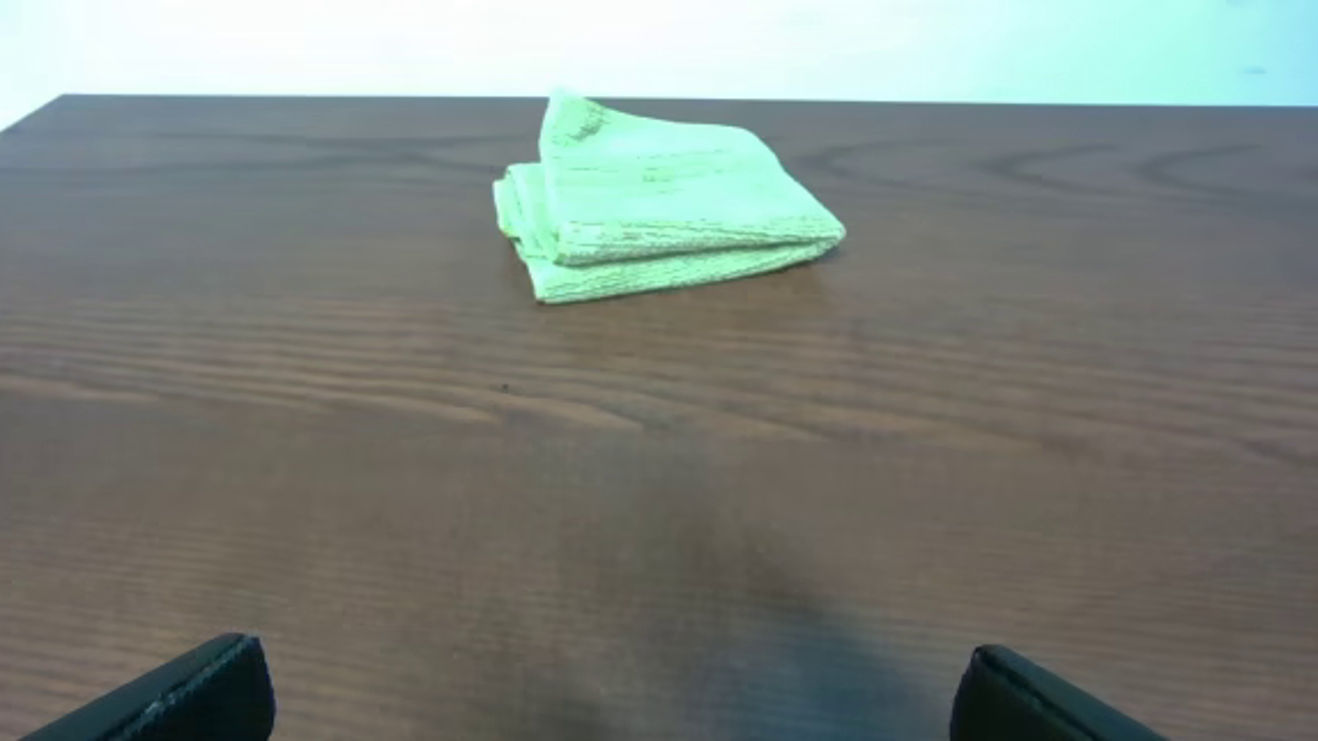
The cloth: how wide? No need to be exact.
Answer:
Around 0.15 meters.
